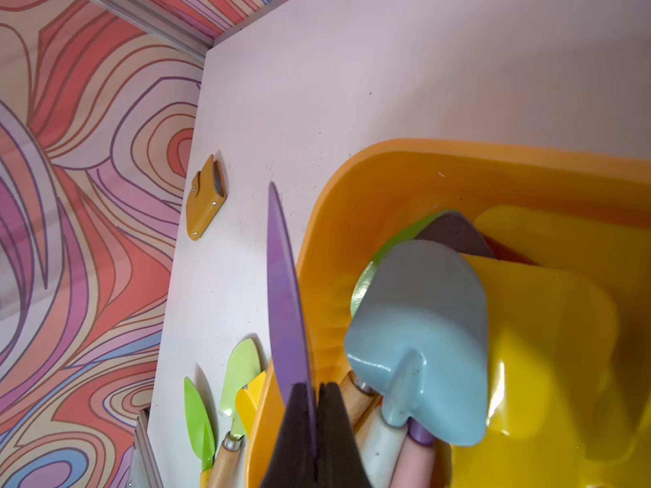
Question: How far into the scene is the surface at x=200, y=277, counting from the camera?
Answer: 0.431 m

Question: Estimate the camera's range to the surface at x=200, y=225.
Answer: 0.421 m

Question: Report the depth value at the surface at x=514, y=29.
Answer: 0.158 m

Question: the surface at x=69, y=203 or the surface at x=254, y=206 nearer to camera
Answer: the surface at x=254, y=206

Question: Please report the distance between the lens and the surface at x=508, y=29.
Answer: 0.160 m

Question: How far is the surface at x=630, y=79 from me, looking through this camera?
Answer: 0.124 m

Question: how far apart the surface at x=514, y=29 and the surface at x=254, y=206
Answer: 0.277 m

